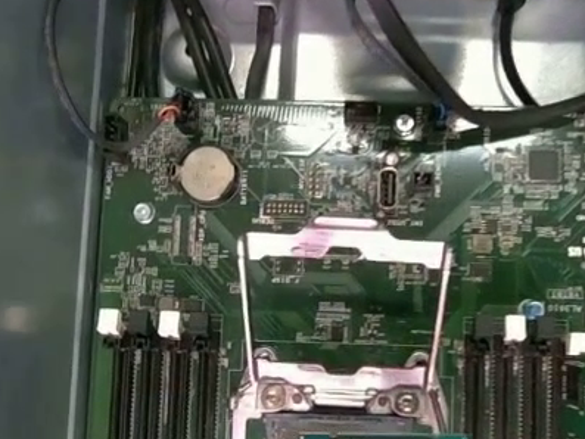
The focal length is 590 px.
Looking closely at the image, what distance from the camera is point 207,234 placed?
0.22 meters

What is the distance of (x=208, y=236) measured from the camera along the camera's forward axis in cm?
21.8

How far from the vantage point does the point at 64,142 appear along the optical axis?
0.668 ft

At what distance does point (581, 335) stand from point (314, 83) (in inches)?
5.43

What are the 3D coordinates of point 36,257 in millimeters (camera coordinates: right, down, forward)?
(-78, 12, 187)

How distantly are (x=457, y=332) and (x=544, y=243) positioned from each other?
4.5cm

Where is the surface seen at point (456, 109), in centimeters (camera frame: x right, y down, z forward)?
(5.5, -3.6, 19.4)

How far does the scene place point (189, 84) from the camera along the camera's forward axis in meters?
0.24

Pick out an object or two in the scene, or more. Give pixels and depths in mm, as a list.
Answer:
- cpu cover (348, 246): 210 mm

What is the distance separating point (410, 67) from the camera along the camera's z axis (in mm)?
175

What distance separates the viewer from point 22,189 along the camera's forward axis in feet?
0.59

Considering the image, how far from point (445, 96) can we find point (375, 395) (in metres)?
0.10

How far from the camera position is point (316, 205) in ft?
0.71

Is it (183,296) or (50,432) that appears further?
(183,296)

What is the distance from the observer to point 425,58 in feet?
0.57

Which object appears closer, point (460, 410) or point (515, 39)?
point (460, 410)

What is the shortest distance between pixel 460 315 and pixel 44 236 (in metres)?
0.14
